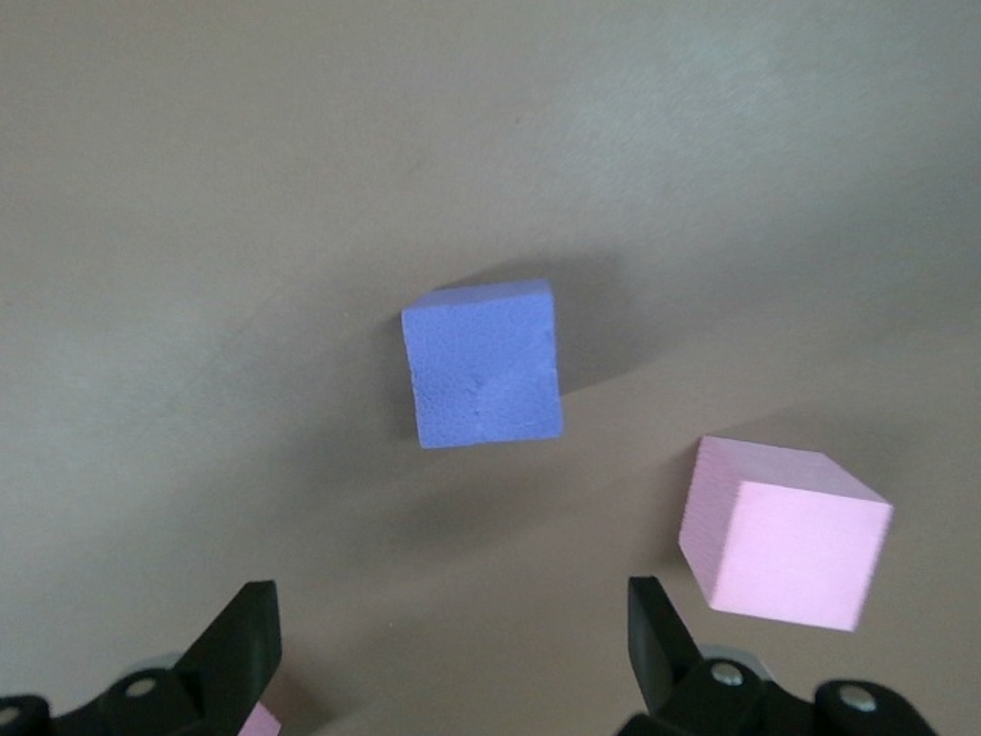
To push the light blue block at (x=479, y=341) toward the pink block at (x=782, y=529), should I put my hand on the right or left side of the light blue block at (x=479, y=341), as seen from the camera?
left
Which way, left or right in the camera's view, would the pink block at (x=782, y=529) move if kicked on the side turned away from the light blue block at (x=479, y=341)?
left
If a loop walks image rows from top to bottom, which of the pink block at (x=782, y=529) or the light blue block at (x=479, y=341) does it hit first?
the light blue block
